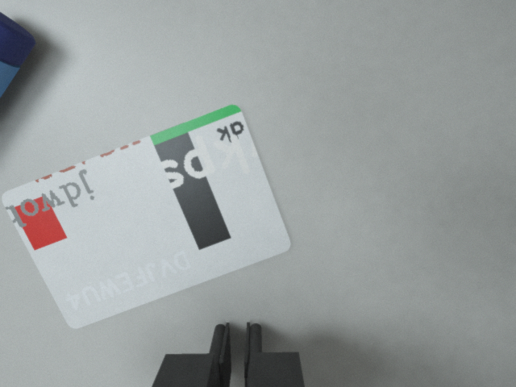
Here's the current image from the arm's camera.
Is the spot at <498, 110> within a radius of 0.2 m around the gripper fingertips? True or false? True
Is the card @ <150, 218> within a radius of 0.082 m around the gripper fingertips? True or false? True
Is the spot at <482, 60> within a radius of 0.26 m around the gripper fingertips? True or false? True
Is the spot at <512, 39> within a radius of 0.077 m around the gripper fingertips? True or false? False
